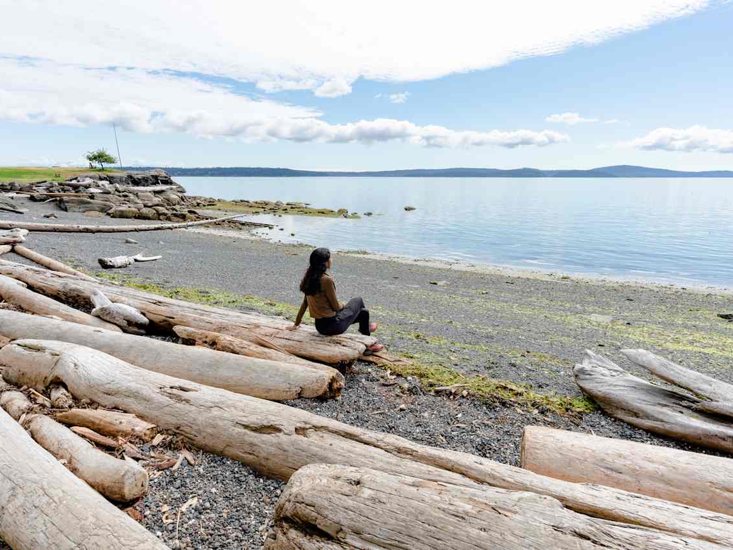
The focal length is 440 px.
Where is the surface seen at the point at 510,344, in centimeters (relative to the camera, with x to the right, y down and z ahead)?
(359, 173, 1081)

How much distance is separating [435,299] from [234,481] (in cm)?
1296

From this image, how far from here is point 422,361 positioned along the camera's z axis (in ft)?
28.6

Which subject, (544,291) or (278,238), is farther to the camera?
(278,238)

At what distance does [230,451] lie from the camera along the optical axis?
4.65m

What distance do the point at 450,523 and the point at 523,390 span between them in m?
5.04

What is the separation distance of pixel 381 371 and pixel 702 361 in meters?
8.38

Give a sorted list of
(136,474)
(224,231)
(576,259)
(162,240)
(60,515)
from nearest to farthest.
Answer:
(60,515), (136,474), (162,240), (576,259), (224,231)

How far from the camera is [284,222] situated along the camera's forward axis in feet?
167

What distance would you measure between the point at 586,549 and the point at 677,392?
16.9ft

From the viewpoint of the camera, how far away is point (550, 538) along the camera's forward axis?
2644 mm

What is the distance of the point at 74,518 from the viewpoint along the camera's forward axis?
3169 millimetres

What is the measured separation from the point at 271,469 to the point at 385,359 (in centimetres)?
371

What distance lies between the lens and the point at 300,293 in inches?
626

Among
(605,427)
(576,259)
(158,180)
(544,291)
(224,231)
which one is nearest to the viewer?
(605,427)

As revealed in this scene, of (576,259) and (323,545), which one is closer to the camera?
(323,545)

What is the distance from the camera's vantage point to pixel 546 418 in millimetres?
6490

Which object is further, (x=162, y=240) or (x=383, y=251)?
(x=383, y=251)

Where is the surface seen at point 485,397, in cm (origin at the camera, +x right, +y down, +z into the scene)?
(188, 193, 685)

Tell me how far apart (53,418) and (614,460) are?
6132mm

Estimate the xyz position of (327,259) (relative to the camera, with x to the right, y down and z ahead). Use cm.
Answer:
(-63, -25, 712)

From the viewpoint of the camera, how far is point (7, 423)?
425 centimetres

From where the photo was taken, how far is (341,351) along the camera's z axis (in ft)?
23.1
